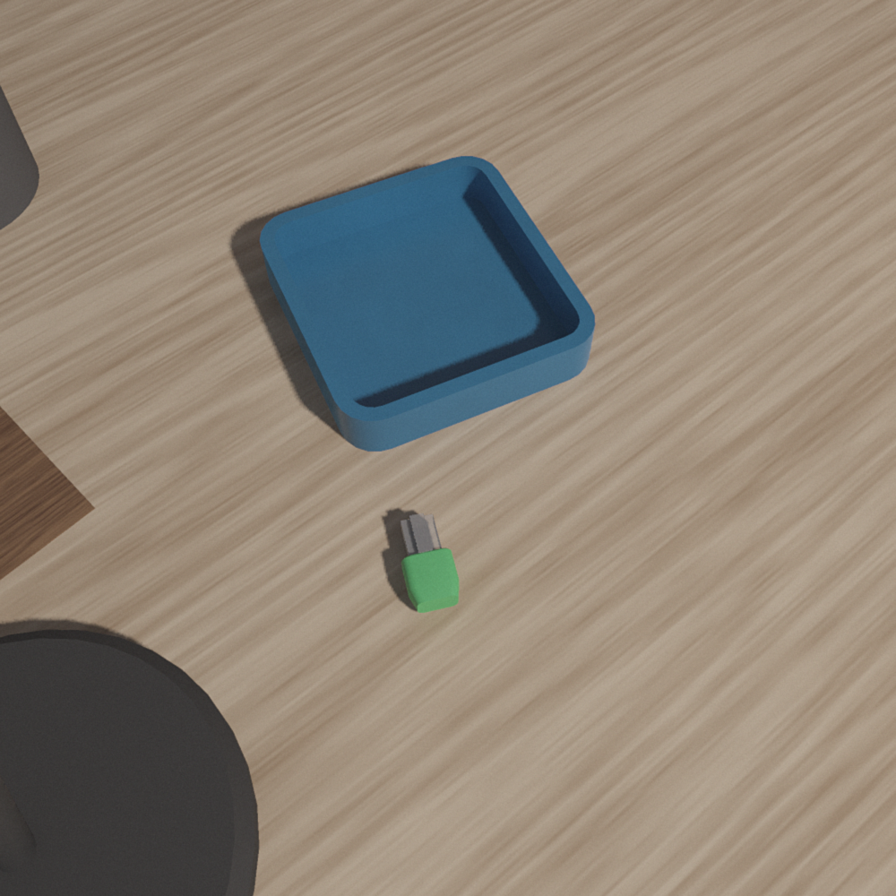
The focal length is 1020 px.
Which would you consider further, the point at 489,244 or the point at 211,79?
the point at 211,79

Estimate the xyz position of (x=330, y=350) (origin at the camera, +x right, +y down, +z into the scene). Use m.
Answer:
(-0.047, -0.039, 0.404)

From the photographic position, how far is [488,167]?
43.2 cm

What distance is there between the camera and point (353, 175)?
46.0 cm

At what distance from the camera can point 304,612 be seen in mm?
350

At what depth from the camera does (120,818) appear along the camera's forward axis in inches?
11.72

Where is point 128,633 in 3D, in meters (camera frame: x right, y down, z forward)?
(-0.109, 0.063, 0.346)

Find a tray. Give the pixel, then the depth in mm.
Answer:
(426,301), 417 mm

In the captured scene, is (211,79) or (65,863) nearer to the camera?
(65,863)

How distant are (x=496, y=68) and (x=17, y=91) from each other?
0.232m

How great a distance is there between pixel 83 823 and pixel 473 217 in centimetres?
28.1

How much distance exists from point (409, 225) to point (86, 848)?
0.892 ft

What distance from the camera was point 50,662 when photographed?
0.322 meters

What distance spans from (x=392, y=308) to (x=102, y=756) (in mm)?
202

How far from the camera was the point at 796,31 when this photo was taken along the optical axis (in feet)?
1.674

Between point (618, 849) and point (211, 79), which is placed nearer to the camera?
point (618, 849)

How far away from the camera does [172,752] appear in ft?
1.009

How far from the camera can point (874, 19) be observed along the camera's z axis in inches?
20.27
